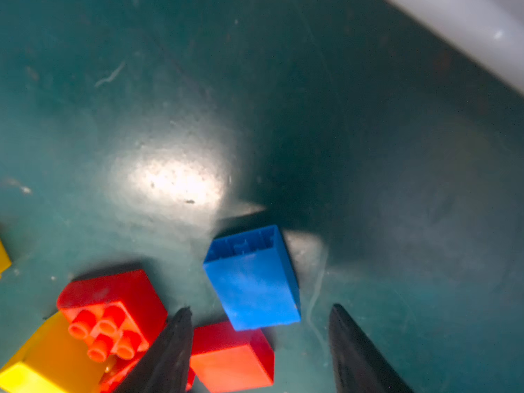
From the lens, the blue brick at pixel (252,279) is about 9 centimetres away.
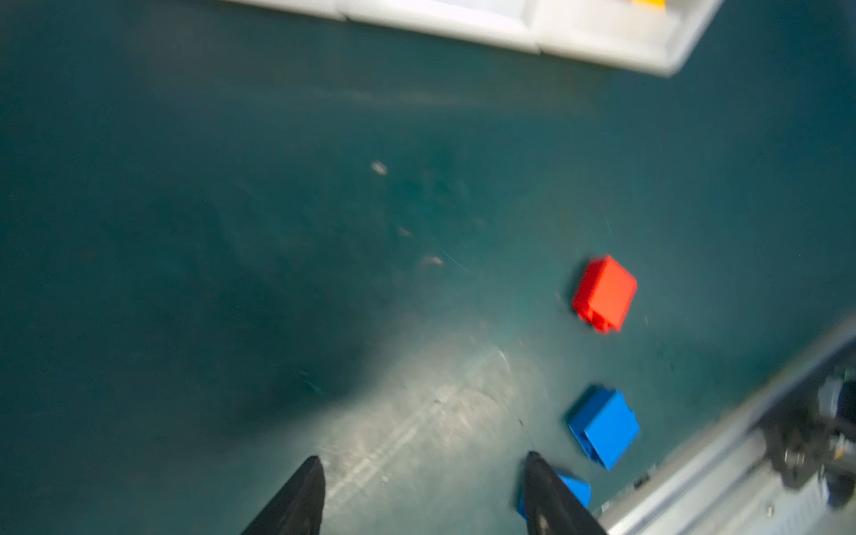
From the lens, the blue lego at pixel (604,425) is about 20 centimetres away.
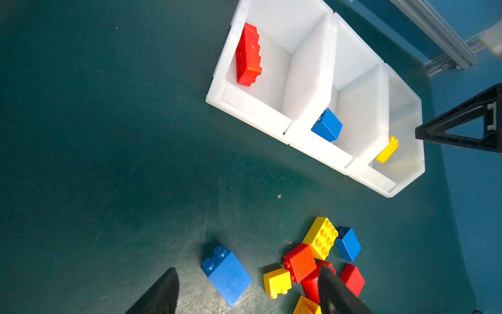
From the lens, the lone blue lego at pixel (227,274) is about 17 centimetres away.
